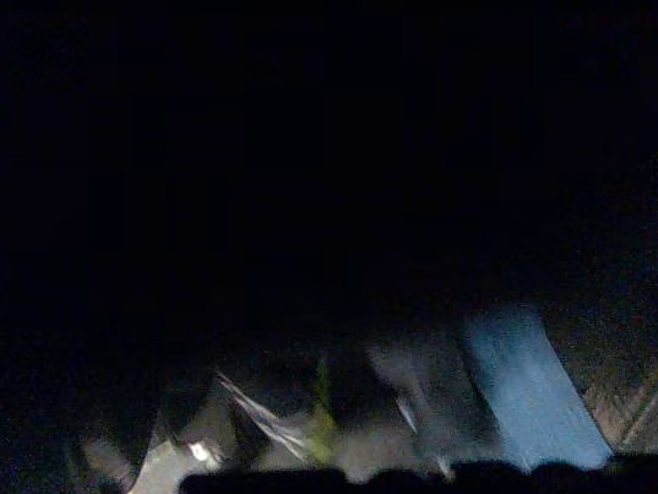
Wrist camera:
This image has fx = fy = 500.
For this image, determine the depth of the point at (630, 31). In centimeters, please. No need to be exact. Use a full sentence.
In camera coordinates, the point at (630, 31) has a depth of 10 cm.
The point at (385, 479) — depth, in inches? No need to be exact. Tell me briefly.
The depth of the point at (385, 479) is 2 in.
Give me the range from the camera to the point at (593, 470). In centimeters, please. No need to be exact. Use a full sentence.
From the viewpoint of this photo, the point at (593, 470) is 6 cm away.
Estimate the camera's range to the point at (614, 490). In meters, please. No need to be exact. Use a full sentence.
The distance from the camera to the point at (614, 490) is 0.06 m.
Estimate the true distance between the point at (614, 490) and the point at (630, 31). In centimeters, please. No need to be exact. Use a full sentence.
A straight line from the point at (614, 490) to the point at (630, 31) would be 9 cm long.
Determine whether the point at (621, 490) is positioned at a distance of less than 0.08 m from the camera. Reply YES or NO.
YES.
